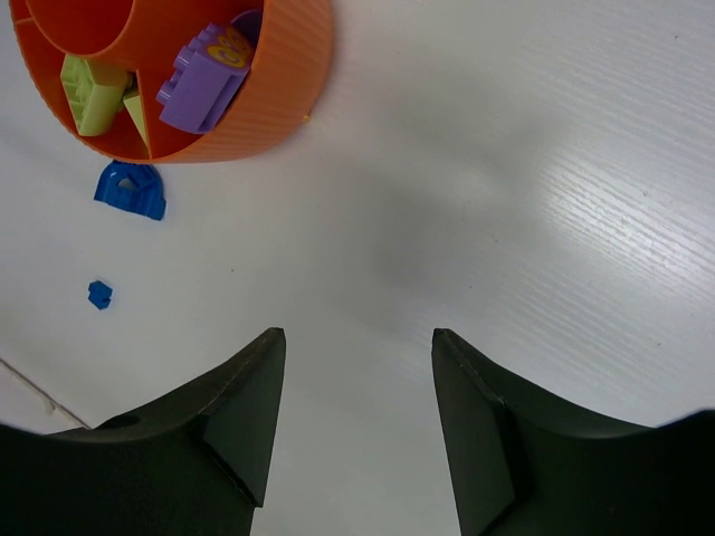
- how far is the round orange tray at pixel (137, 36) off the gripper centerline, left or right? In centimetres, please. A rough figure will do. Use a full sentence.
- In the left-right direction, the round orange tray at pixel (137, 36) is displaced from the claw by 9 cm left.
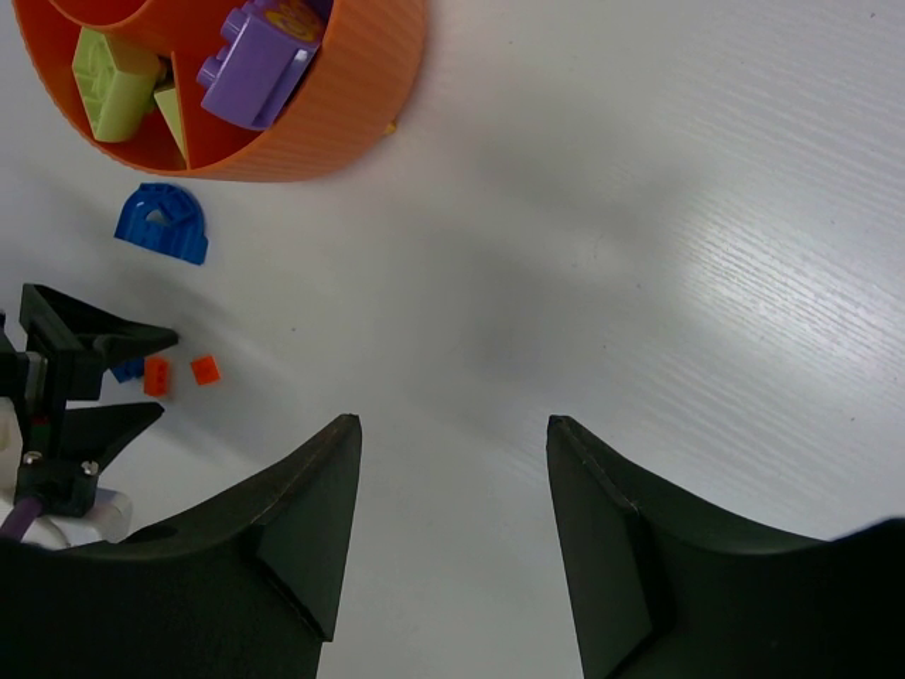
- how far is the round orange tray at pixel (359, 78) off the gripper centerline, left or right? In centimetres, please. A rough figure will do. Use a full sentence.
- In the left-right direction, the round orange tray at pixel (359, 78) is displaced from the claw by 3 cm left.
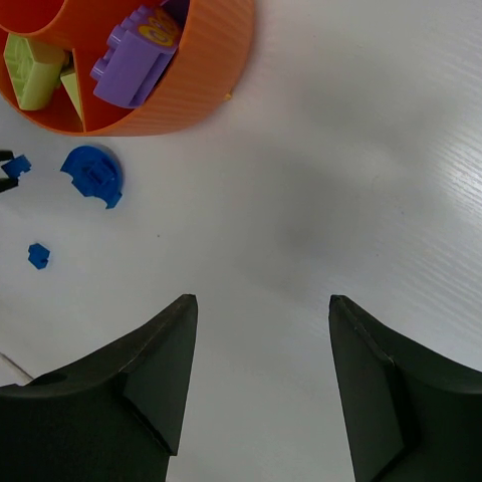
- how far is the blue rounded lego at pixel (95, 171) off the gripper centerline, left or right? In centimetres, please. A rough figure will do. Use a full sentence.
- In the left-right direction, the blue rounded lego at pixel (95, 171) is displaced from the claw by 13 cm left.
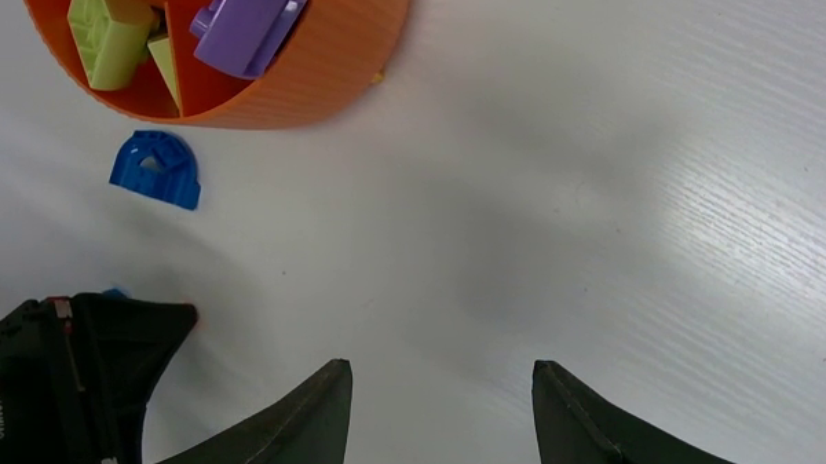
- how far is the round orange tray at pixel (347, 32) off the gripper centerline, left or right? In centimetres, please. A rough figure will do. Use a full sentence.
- In the left-right direction, the round orange tray at pixel (347, 32) is displaced from the claw by 4 cm left.
